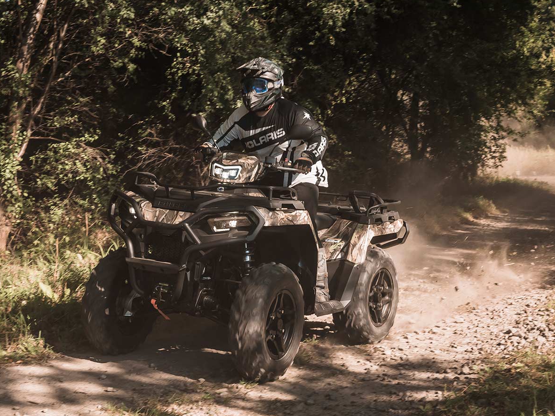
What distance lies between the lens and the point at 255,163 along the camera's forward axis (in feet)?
19.6

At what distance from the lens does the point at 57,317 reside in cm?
653

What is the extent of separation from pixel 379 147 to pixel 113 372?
35.5 feet

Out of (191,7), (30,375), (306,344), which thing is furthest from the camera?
(191,7)

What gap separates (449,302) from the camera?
8.33 m

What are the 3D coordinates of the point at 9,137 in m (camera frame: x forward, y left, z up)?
(8.82, 3.39, 0.89)

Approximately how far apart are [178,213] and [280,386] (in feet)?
5.17

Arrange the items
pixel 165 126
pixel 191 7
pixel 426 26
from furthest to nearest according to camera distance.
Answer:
pixel 426 26 > pixel 165 126 > pixel 191 7

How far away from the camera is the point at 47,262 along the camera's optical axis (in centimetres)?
824

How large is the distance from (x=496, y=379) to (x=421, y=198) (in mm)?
10758

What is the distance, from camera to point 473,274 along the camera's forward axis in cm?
974

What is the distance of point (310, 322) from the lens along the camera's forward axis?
7.60 m

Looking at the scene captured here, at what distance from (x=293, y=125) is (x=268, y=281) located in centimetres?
172

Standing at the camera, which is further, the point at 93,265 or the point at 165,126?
the point at 165,126

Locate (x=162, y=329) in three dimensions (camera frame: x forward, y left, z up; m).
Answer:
(6.90, 1.13, -1.19)

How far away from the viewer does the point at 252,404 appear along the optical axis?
5.11 meters

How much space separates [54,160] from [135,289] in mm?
4383

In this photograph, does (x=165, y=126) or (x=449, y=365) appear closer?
(x=449, y=365)

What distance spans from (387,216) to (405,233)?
573 millimetres

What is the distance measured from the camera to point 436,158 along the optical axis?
16.9 m

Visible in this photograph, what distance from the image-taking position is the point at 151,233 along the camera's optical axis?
224 inches

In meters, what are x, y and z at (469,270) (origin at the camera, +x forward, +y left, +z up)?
(10.02, -2.71, -0.88)

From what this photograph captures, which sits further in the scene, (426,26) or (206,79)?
(426,26)
